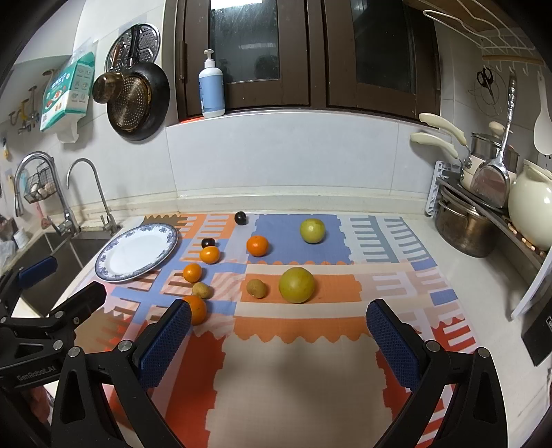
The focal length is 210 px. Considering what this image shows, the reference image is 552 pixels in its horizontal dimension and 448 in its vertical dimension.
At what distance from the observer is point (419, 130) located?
0.400 meters

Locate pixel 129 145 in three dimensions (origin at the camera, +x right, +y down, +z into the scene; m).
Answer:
(-0.428, -0.265, 0.456)

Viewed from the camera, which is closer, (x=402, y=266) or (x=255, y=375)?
(x=255, y=375)

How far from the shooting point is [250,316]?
27.1cm

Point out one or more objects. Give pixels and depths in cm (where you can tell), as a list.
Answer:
- metal pot [462,227]
- blue-rimmed white plate [107,269]: 33.9 cm
- cream jug [531,210]
- larger green fruit [297,284]: 27.0 cm

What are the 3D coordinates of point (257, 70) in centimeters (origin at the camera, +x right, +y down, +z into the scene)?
(-5.6, -42.5, 41.8)

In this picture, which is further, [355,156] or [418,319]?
[355,156]

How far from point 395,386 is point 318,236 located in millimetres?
285

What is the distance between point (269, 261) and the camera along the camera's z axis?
37.0cm

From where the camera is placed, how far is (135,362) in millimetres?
55

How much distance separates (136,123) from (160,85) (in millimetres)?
114

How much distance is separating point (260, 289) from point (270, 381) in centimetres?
12.8

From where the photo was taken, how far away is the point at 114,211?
1.846ft

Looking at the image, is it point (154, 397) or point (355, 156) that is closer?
point (154, 397)

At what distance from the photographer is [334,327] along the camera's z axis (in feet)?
0.824

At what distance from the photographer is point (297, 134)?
44.4cm

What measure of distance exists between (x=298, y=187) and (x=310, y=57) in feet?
1.151

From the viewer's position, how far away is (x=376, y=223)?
1.521 feet
